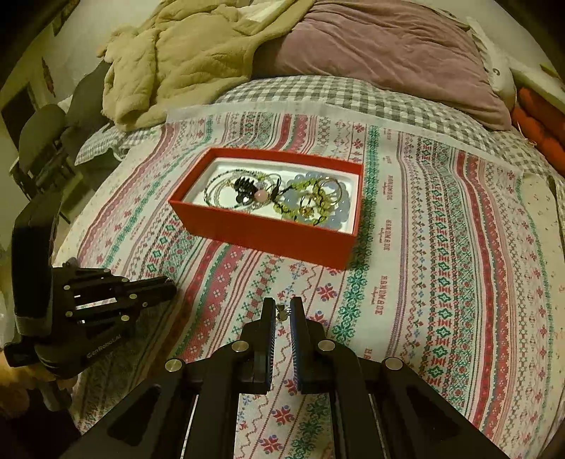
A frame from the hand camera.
Out of the red box at 268,233 and the grey checked sheet at 318,92, closest to the camera is the red box.
The range from the camera to the point at 289,421 is 13.1 cm.
The distance from the red box at 268,233 to the grey checked sheet at 318,92 is 34.6 cm.
